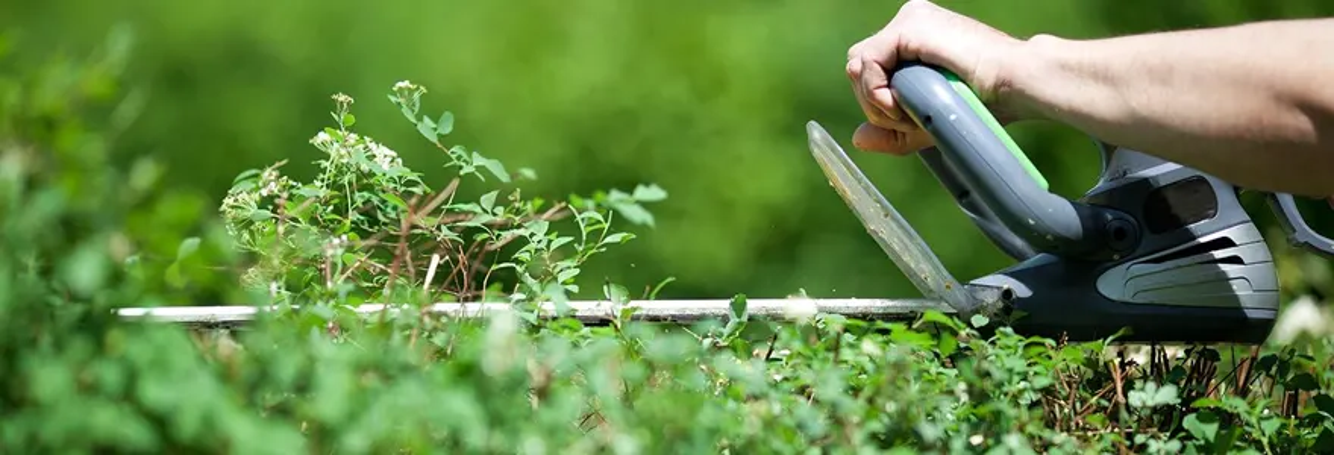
What's the range from the camera to the metal blade bar?
A: 3.3 ft
B: 6.7 ft
C: 2.3 ft
D: 4.7 ft
D: 4.7 ft

Next: overall length of the metal blade bar.
A: 3.9 ft
B: 1.8 ft
B: 1.8 ft

